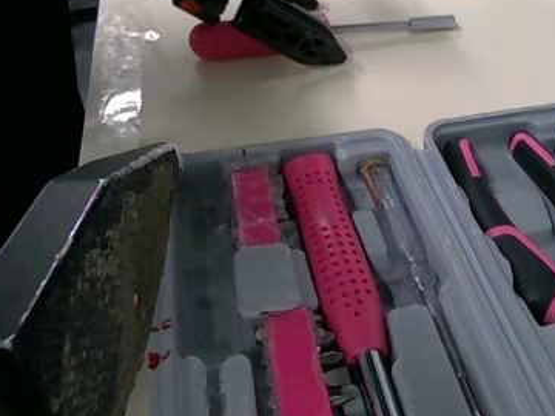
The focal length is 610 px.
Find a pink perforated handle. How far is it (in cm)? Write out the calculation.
Position in the image: (338, 262)
Endpoints: (310, 264), (362, 249)
Span in the image = sqrt((362 - 310)**2 + (264 - 249)**2) = 54 px
True span ~ 2.1 cm
Depth = focal length * true span / span in the image = 610 * 2.1 / 54 = 23.7 cm
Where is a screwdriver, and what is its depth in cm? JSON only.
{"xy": [218, 40], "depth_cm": 35.9}
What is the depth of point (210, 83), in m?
0.345
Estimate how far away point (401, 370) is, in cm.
20.1
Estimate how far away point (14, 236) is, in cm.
6.5
